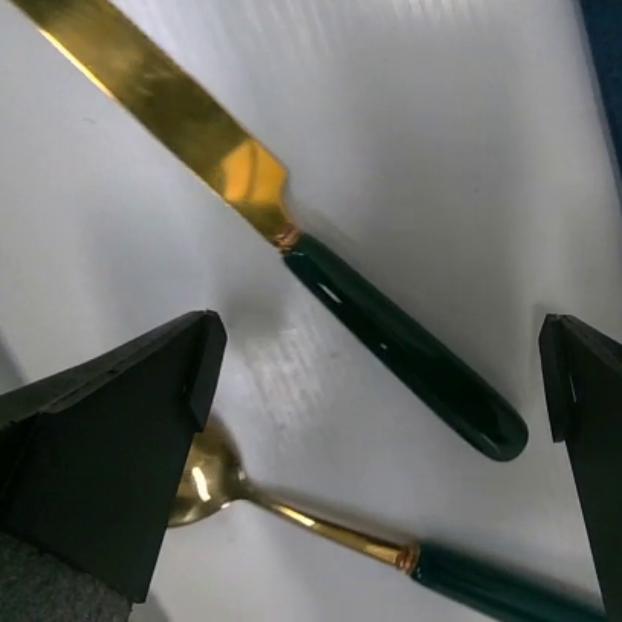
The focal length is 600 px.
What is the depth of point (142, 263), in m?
0.156
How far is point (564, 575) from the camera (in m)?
0.182
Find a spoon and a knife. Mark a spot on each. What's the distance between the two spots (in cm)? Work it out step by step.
Spoon: at (216, 480), depth: about 17.4 cm
Knife: at (71, 11), depth: about 13.6 cm
Gap in the image plane: about 12.4 cm
Depth gap = 17.4 - 13.6 = 3.8 cm
Straight-line distance = sqrt(gap in the image plane^2 + depth gap^2) = sqrt(12.4^2 + 3.8^2) = 13.0 cm
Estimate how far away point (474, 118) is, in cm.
14.1
